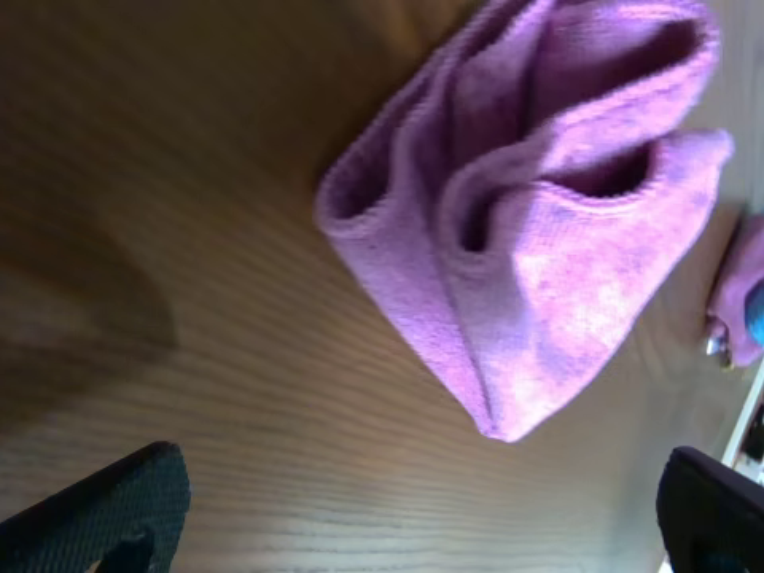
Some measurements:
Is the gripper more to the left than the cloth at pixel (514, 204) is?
Yes.
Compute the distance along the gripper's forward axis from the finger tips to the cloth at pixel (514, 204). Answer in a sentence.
Counting only the direction the gripper points, the cloth at pixel (514, 204) is ahead of the jaw tips by 4.6 centimeters.
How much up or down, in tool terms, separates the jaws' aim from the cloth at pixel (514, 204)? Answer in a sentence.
In the gripper frame, the vertical correction needed to align with the cloth at pixel (514, 204) is 3.6 centimeters up.
